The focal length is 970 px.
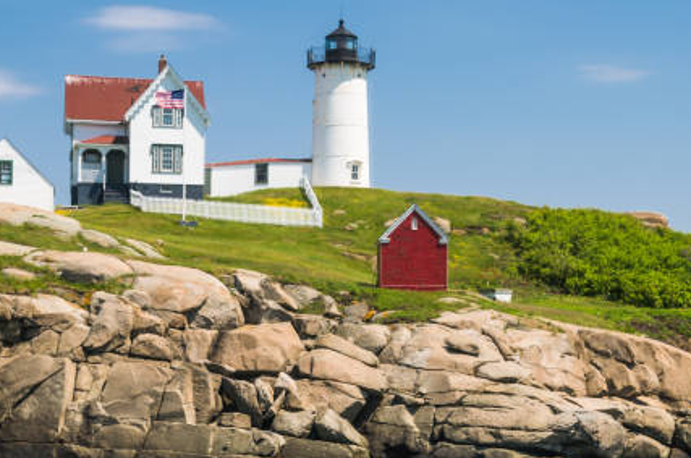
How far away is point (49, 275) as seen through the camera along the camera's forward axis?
1225 inches

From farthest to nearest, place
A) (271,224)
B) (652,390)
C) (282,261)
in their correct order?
(271,224) → (282,261) → (652,390)

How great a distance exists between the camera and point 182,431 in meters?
26.3

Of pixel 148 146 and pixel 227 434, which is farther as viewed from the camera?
pixel 148 146

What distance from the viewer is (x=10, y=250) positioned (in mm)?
32719

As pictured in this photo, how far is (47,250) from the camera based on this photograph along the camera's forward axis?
33.4 metres

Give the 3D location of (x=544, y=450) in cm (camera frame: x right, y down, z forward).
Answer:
(565, 630, 2768)

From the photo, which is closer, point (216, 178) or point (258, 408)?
point (258, 408)

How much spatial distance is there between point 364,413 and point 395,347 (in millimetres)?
2931

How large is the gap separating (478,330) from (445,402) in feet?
15.2

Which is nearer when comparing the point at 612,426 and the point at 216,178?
the point at 612,426

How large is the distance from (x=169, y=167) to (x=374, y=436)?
33416 millimetres

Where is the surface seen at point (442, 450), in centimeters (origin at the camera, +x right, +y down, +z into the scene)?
(276, 630, 2761)

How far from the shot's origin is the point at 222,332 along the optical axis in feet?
98.8

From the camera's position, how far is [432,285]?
40.2m

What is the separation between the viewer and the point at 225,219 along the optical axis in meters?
53.4

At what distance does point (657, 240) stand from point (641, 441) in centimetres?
2912

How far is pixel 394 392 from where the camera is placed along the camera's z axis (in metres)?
29.4

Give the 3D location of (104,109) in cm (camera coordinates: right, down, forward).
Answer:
(-1485, -737, 5960)

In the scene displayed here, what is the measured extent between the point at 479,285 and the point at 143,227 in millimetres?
17011

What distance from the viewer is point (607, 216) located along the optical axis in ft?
196

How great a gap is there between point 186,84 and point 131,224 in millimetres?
14920

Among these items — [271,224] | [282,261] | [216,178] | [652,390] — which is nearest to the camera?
[652,390]
